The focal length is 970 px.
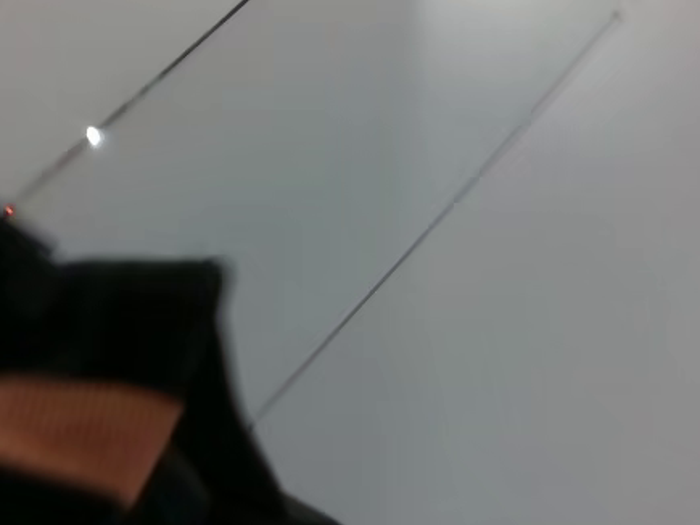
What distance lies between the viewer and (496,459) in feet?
1.79

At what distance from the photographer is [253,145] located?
27.63 inches

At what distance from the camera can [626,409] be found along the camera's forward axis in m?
0.56

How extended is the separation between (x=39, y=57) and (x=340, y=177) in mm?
293

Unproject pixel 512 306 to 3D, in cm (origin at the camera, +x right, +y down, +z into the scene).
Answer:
(10.0, 2.7, 59.8)

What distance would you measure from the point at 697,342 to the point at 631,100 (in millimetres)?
186

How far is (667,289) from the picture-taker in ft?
1.95

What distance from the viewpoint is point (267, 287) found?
0.63m

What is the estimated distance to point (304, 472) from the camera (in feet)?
1.82

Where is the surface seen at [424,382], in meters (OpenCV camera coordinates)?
(0.044, 0.071, 0.577)

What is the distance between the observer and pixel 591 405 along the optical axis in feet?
1.83

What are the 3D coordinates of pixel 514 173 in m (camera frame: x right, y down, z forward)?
(0.109, -0.059, 0.653)

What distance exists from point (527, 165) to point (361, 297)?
14.6cm

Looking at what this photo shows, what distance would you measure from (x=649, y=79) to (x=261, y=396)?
34.5 centimetres

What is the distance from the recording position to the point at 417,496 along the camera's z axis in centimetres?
53.8

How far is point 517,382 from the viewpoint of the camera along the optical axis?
570 millimetres

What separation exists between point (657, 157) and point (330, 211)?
216 mm

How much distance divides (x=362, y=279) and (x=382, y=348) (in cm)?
5.3
